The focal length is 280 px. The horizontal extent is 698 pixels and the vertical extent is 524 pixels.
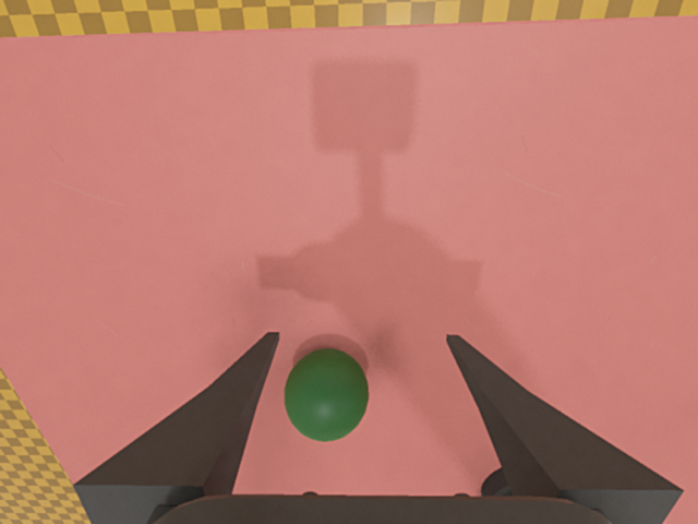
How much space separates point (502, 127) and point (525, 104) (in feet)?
0.057

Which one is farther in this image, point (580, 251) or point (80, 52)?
point (580, 251)

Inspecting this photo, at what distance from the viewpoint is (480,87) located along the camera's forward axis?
0.173 metres

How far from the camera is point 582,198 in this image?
7.77 inches

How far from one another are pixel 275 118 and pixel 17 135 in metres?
0.173

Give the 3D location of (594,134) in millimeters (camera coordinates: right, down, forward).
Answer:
(158, -82, 182)

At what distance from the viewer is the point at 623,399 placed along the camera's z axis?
0.875 feet

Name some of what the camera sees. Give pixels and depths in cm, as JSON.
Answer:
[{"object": "ball", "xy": [326, 394], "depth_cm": 19.4}]

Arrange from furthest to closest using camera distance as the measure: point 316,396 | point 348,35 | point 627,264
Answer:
point 627,264 > point 316,396 > point 348,35

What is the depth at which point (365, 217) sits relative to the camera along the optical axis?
0.205m

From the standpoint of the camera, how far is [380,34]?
0.539 ft

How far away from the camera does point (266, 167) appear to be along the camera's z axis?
0.193 metres

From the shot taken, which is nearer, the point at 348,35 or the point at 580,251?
the point at 348,35

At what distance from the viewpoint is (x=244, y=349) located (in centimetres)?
25.2

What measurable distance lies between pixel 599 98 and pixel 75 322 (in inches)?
16.66

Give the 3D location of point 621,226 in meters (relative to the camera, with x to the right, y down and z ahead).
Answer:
(0.196, -0.026, 0.204)

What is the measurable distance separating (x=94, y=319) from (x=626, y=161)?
421 mm

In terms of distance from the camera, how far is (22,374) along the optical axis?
0.268m
